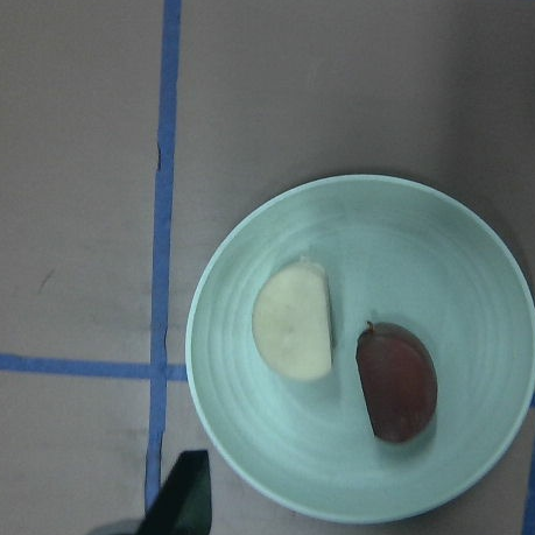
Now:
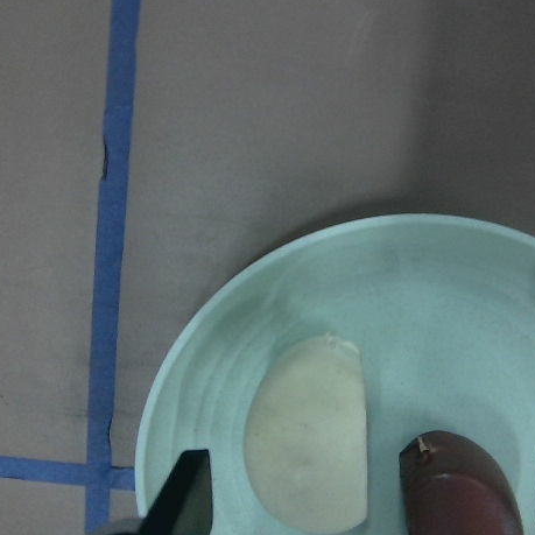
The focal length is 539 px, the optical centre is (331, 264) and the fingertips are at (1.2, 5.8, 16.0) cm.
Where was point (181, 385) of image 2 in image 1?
[211, 297]
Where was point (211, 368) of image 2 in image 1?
[231, 288]
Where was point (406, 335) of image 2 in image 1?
[356, 260]
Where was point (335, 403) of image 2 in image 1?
[306, 292]
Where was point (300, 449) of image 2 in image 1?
[286, 322]
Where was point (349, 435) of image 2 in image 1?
[315, 311]
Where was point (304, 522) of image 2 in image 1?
[291, 372]
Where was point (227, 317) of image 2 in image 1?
[238, 251]
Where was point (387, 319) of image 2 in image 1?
[343, 251]
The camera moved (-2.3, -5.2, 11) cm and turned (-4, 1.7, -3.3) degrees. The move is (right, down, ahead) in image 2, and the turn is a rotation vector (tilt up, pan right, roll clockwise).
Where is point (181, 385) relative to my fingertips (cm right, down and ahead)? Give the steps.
In image 1: (211, 297)
Lens distortion: small
Corrected for the turn = (211, 297) rotated by (4, -1.7, 3.3) degrees = (194, 252)
Parallax in y = 252 - 385 = -133 px
Pixels from centre = 252 - 264 = -12 px
Depth = (focal length * move down - pixels from centre * move ahead) / parallax = (539 * (-5.2) - (-12) * 11) / (-133) = (-2802.8 - (-132)) / (-133) = -2670.8 / (-133) = 20.1 cm
Right of the camera = (x - centre x) * depth / focal length = (181 - 331) * 20.1 / 539 = -5.6 cm
Down from the camera = (y - centre y) * depth / focal length = (385 - 264) * 20.1 / 539 = 4.5 cm
From the fingertips = (right, down, depth) - fingertips = (-5.6, 4.5, 20.1) - (1.2, 5.8, 16.0) = (-6.8, -1.3, 4.1) cm
Between the fingers? no
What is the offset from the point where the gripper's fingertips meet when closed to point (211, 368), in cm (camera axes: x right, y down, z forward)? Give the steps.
In image 1: (231, 288)
Lens distortion: small
Corrected for the turn = (231, 288) rotated by (4, -1.7, 3.3) degrees = (214, 244)
Parallax in y = 244 - 368 = -124 px
Pixels from centre = 244 - 264 = -20 px
Depth = (focal length * move down - pixels from centre * move ahead) / parallax = (539 * (-5.2) - (-20) * 11) / (-124) = (-2802.8 - (-220)) / (-124) = -2582.8 / (-124) = 20.8 cm
Right of the camera = (x - centre x) * depth / focal length = (211 - 331) * 20.8 / 539 = -4.6 cm
Down from the camera = (y - centre y) * depth / focal length = (368 - 264) * 20.8 / 539 = 4.0 cm
From the fingertips = (right, down, depth) - fingertips = (-4.6, 4.0, 20.8) - (1.2, 5.8, 16.0) = (-5.8, -1.8, 4.8) cm
Between the fingers? no
